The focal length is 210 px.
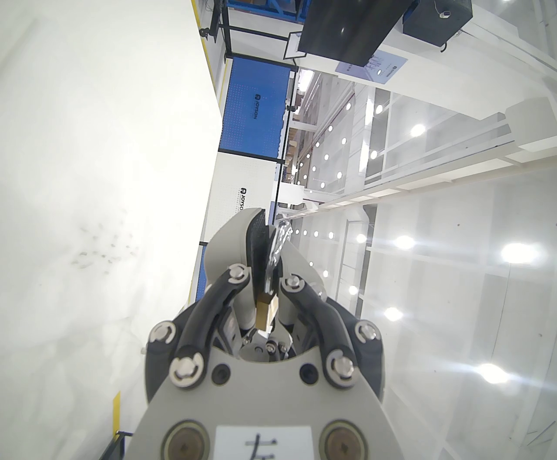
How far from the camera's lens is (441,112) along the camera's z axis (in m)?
5.258

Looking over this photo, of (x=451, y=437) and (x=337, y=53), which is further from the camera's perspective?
(x=451, y=437)

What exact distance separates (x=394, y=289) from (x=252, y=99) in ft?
23.565

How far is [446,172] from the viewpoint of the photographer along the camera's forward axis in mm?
4599

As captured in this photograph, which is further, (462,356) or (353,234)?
(353,234)

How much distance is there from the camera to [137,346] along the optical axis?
0.340 m

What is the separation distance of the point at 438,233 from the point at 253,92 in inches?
244.43

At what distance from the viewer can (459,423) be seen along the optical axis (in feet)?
15.730

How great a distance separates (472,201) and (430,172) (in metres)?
1.358

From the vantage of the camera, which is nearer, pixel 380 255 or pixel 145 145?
pixel 145 145

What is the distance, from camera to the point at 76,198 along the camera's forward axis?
162 millimetres

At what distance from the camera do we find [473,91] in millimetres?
2768

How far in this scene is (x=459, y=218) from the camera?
5315 millimetres

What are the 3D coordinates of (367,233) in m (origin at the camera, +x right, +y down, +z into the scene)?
(3.855, 0.152, 8.255)

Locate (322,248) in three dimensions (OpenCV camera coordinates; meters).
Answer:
(2.464, 0.899, 9.840)

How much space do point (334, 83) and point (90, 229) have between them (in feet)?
35.152

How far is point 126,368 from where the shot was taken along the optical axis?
0.314m

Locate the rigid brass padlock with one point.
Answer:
(263, 312)
